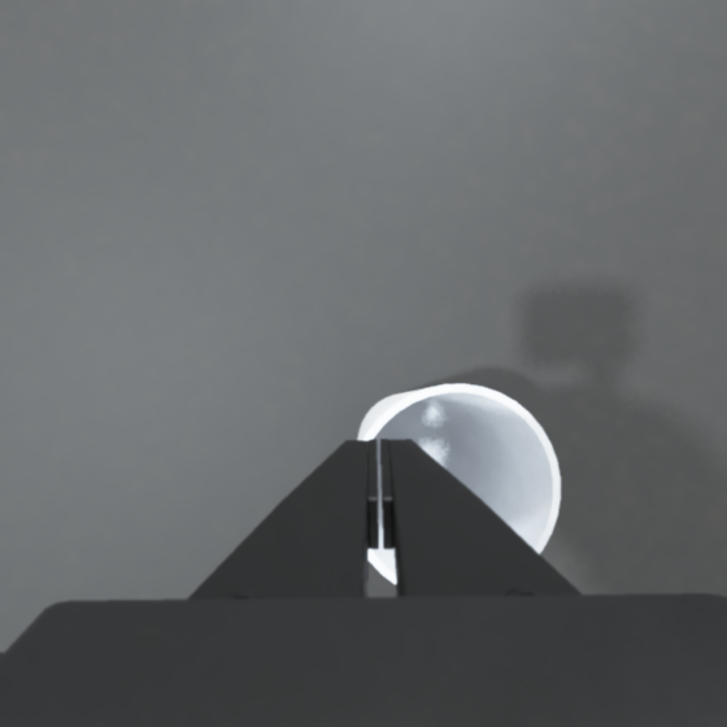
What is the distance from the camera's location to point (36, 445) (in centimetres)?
27.5

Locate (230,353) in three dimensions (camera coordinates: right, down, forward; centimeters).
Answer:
(-8.0, -0.6, 28.4)

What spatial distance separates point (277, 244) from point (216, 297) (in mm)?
49

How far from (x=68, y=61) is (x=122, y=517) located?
26.7cm

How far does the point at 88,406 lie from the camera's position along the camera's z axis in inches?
10.93

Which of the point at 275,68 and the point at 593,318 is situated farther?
the point at 593,318

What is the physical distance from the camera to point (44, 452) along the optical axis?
27.6 centimetres

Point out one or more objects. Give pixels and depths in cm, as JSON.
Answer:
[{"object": "cup", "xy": [475, 455], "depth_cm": 25.9}]

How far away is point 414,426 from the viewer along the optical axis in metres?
0.292

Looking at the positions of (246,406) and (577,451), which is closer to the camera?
(246,406)

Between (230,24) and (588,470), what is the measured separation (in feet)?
1.162

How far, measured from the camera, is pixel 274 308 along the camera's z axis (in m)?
0.286

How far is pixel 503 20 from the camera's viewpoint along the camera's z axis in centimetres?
29.6

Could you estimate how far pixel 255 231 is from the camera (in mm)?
284

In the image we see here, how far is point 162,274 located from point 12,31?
159 mm

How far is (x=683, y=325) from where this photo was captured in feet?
1.021

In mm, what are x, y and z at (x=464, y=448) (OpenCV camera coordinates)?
(58, 49, 274)
